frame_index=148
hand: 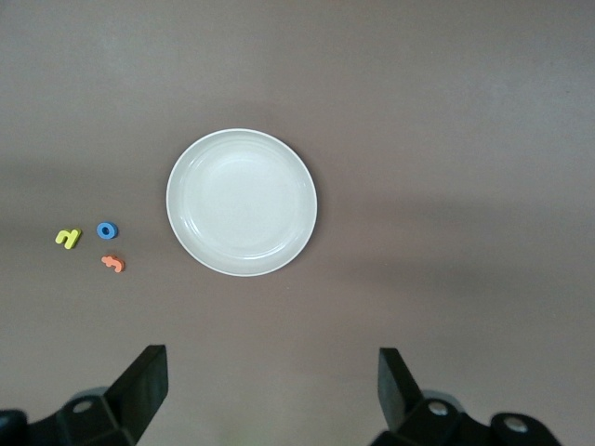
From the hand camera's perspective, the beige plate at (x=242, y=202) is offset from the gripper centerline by 2.0 inches up.
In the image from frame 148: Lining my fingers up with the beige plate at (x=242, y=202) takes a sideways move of 2.5 inches left.
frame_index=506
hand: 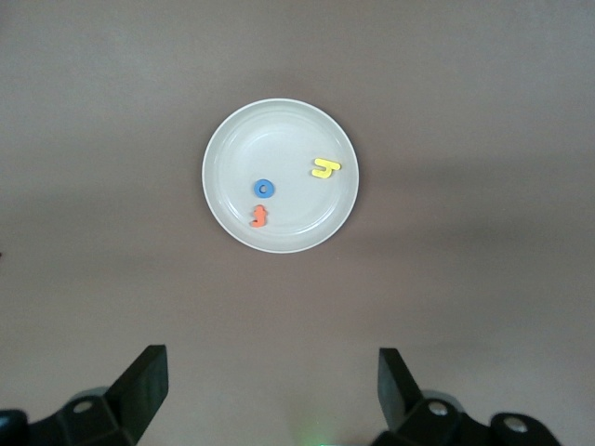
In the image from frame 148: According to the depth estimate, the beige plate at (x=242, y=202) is 19.2 inches from the camera.
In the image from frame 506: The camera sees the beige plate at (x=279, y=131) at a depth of 17.8 inches.
